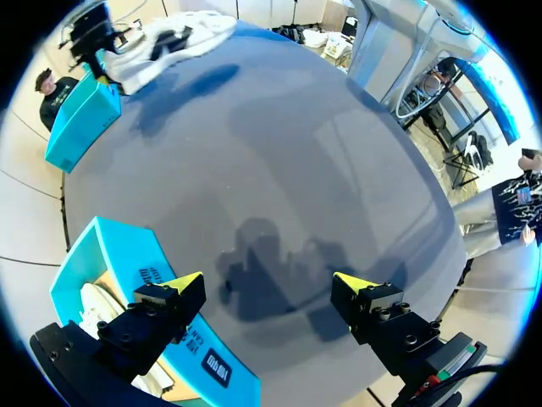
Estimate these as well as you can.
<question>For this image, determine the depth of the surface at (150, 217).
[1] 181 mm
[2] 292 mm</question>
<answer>2</answer>
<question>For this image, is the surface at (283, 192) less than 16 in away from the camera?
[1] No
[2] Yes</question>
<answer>2</answer>
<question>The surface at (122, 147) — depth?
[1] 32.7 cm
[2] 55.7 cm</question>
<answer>1</answer>
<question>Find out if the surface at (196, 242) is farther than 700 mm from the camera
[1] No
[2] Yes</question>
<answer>1</answer>
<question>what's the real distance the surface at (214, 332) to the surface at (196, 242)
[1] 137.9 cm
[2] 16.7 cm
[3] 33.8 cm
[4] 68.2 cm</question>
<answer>2</answer>
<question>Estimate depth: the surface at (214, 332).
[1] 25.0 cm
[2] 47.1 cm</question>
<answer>1</answer>
